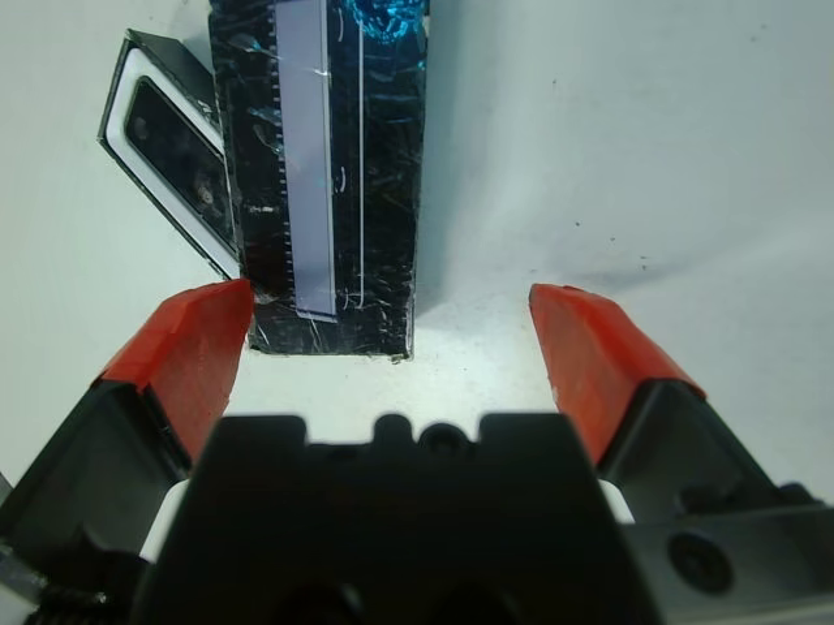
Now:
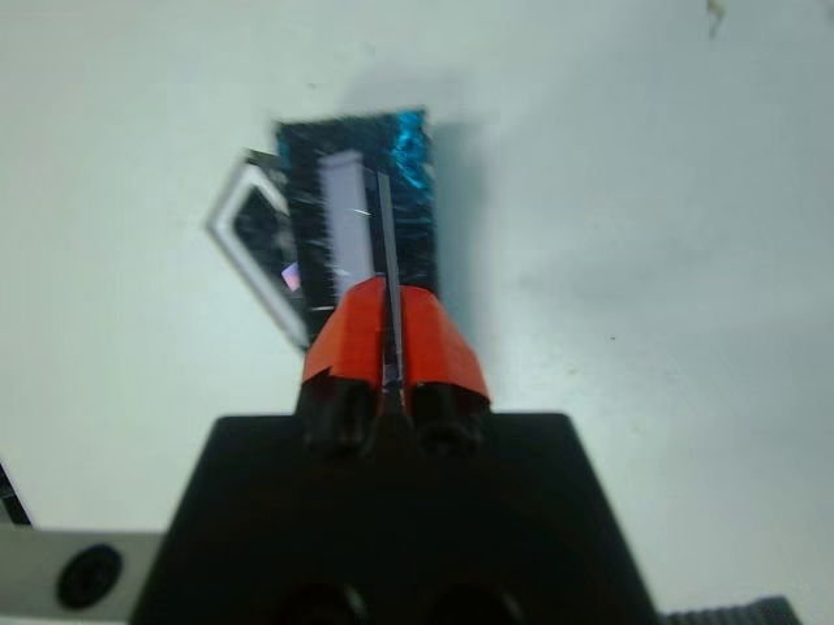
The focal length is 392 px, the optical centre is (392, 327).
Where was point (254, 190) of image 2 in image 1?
[146, 82]
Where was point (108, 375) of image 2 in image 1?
[47, 330]
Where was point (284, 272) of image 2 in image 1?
[194, 183]
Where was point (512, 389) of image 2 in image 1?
[465, 300]
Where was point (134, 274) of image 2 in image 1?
[47, 212]
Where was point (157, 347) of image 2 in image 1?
[87, 293]
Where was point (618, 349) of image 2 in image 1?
[580, 240]
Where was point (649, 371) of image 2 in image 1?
[615, 263]
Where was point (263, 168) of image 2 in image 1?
[147, 50]
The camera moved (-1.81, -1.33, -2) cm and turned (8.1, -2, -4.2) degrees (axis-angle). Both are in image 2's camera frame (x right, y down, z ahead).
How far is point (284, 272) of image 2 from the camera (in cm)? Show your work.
Match in image 1: (194, 183)
Lens distortion: small
Corrected for the turn = (194, 183) rotated by (-8.1, 2, 4.2) degrees = (227, 232)
Shift in x = 227 - 284 = -57 px
Pixels from centre = 227 - 392 = -165 px
Depth = (focal length * move right - pixels from centre * move ahead) / shift = (392 * (-1.81) - (-165) * (-2)) / (-57) = (-709.52 - 330) / (-57) = -1039.52 / (-57) = 18.2 cm
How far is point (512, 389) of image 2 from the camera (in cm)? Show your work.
Match in image 1: (465, 300)
Lens distortion: small
Corrected for the turn = (465, 300) rotated by (-8.1, 2, 4.2) degrees = (479, 361)
Shift in x = 479 - 512 = -33 px
Pixels from centre = 479 - 392 = 87 px
Depth = (focal length * move right - pixels from centre * move ahead) / shift = (392 * (-1.81) - 87 * (-2)) / (-33) = (-709.52 - (-174)) / (-33) = -535.52 / (-33) = 16.2 cm
